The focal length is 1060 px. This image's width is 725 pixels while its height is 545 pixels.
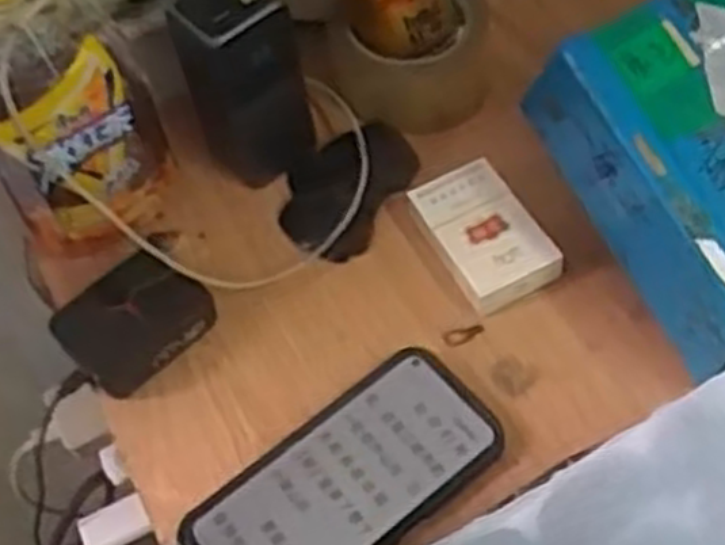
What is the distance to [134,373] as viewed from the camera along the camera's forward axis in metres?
0.61

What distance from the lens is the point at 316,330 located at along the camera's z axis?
622 millimetres

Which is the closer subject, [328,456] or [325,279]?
[328,456]

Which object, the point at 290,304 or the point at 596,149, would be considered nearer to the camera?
the point at 596,149

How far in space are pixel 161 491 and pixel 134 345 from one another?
0.08 meters

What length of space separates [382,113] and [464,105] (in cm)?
5.4

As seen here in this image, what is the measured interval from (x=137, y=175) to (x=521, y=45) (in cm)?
28.8

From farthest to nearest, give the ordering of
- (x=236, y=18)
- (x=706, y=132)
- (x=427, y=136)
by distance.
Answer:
(x=427, y=136), (x=236, y=18), (x=706, y=132)

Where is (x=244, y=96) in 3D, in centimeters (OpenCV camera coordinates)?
(-6.8, -10.2, 62.5)

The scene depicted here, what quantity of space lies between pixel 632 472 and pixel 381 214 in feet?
0.88

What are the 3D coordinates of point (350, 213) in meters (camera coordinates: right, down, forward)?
(-0.007, -0.036, 0.655)

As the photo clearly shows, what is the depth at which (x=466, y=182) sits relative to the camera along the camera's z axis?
0.65 metres

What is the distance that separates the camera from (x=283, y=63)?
626 mm

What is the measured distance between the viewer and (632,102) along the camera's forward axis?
535mm

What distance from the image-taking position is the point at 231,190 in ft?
2.26

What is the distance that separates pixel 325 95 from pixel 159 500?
0.939 feet

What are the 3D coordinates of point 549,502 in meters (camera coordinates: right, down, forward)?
(0.079, 0.097, 0.448)

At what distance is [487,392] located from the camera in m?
0.59

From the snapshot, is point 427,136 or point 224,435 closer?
point 224,435

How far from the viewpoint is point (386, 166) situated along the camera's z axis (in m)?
0.71

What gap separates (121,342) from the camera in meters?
0.61

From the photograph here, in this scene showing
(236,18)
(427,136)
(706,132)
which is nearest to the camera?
(706,132)
